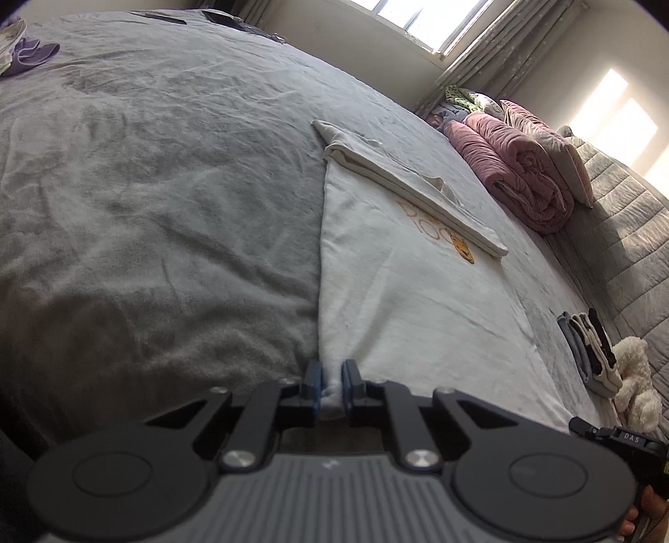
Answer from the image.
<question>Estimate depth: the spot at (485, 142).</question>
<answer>Roughly 1149 mm from the viewpoint.</answer>
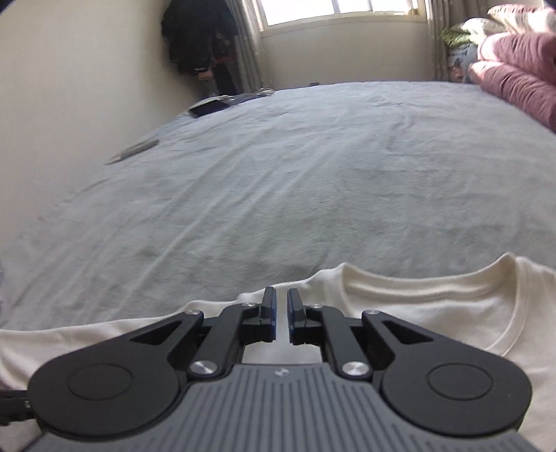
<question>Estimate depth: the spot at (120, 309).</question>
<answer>Roughly 209 mm from the viewpoint.</answer>
